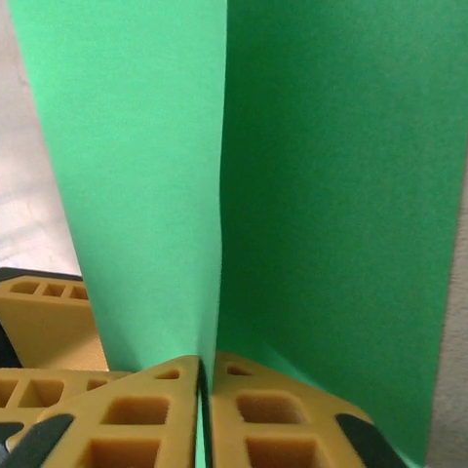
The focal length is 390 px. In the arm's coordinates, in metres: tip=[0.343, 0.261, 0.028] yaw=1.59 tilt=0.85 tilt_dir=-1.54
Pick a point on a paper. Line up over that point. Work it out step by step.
Paper: pixel (341, 175)
Spot straight below the gripper: (242, 345)
Error right in the image ≈ 0.019 m
Error up in the image ≈ 0.052 m
Image right, in the arm's axes = (cos(yaw), sin(yaw)) = (cos(1.59), sin(1.59)) = (-0.019, 1.000)
Image up, in the arm's axes = (-sin(yaw), cos(yaw)) = (-1.000, -0.019)
Move = error right × image right + error up × image up = 0.019 × (-0.019, 1.000) + 0.052 × (-1.000, -0.019) = (-0.052, 0.018) m
Goal = tip + move = (0.343, 0.261) + (-0.052, 0.018) = (0.291, 0.279) m
Distance to move = √((-0.052)² + 0.018²) = 0.055 m
Lined up before the move (within 0.02 m)? 0.055 ≥ 0.02, so no
